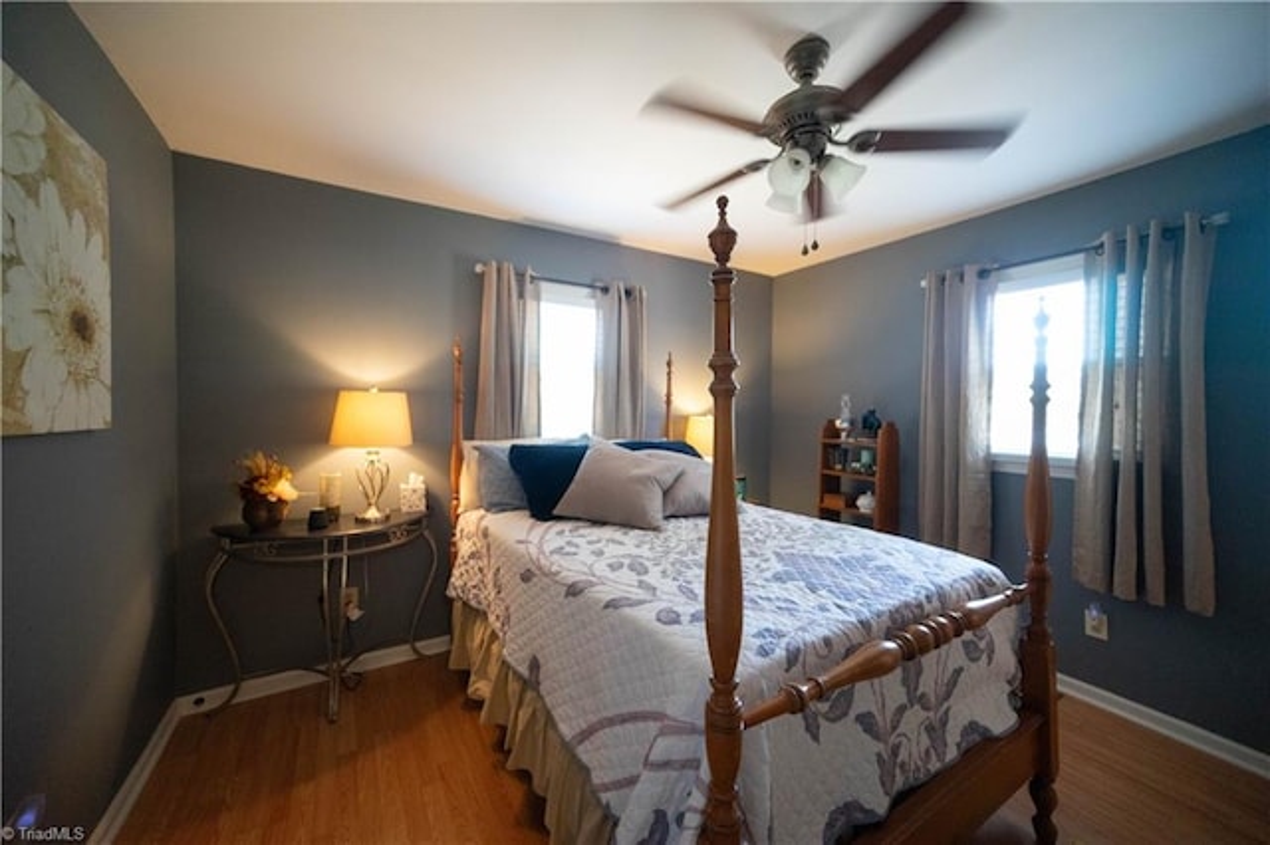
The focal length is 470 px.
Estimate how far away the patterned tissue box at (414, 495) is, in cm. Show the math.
Endpoints: (412, 472), (412, 513)
Real size ≈ 21.3 cm
Size in the image = 513 - 472 = 41 px
Distance = focal length · real size / size in the image = 470 · 21.3 / 41 = 244.2 cm
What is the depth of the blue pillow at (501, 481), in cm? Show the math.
Endpoints: (501, 442), (501, 511)
Real size ≈ 34.8 cm
Size in the image = 511 - 442 = 69 px
Distance = focal length · real size / size in the image = 470 · 34.8 / 69 = 237.0 cm
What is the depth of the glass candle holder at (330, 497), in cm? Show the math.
Endpoints: (330, 472), (329, 523)
Real size ≈ 24.1 cm
Size in the image = √((330 - 329)² + (523 - 472)²) = 51 px
Distance = focal length · real size / size in the image = 470 · 24.1 / 51 = 222.1 cm
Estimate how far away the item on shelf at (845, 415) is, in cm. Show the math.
Endpoints: (843, 393), (843, 437)
Real size ≈ 31.5 cm
Size in the image = 437 - 393 = 44 px
Distance = focal length · real size / size in the image = 470 · 31.5 / 44 = 336.5 cm
